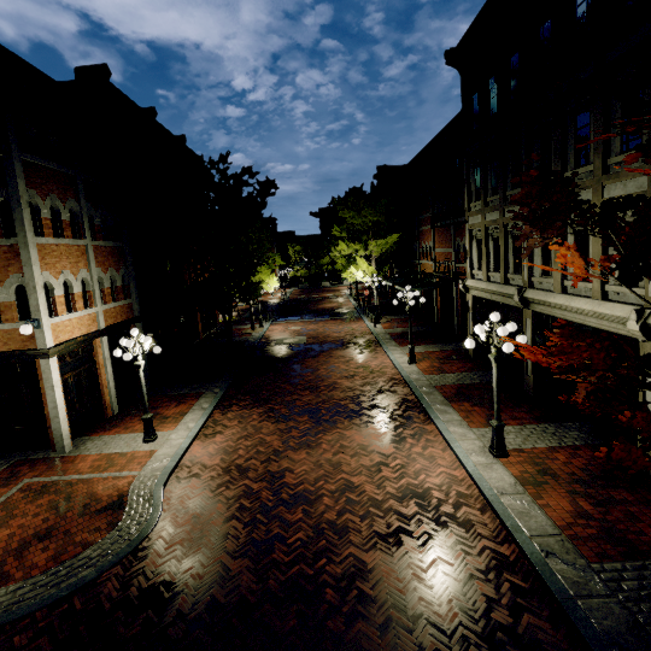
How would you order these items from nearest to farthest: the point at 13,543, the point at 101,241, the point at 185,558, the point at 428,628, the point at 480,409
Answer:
the point at 428,628 → the point at 185,558 → the point at 13,543 → the point at 480,409 → the point at 101,241

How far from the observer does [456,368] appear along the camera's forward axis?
17437mm

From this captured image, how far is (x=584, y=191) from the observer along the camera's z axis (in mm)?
10197

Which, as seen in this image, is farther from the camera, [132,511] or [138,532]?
[132,511]

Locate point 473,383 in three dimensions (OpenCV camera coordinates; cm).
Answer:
(568, 222, 1544)

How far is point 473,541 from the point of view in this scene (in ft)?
25.3

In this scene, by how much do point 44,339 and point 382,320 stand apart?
74.4 feet

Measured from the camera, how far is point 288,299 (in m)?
49.7

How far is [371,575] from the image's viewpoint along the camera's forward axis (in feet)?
23.2

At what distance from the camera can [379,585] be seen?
686cm

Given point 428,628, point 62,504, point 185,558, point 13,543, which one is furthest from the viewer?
point 62,504

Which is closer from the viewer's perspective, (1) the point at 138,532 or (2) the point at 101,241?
(1) the point at 138,532

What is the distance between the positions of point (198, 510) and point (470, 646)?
19.6 ft

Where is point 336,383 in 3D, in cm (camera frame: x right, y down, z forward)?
(46, 249, 1690)

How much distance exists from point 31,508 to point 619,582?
1207cm

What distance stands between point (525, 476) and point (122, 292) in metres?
15.9

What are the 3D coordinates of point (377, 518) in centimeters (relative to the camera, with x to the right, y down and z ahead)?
(108, 406, 846)

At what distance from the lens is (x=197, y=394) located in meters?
16.4

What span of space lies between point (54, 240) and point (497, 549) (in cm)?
1443

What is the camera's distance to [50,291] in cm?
1188

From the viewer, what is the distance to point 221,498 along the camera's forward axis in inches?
372

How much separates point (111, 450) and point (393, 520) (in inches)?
348

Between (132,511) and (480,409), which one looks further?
(480,409)
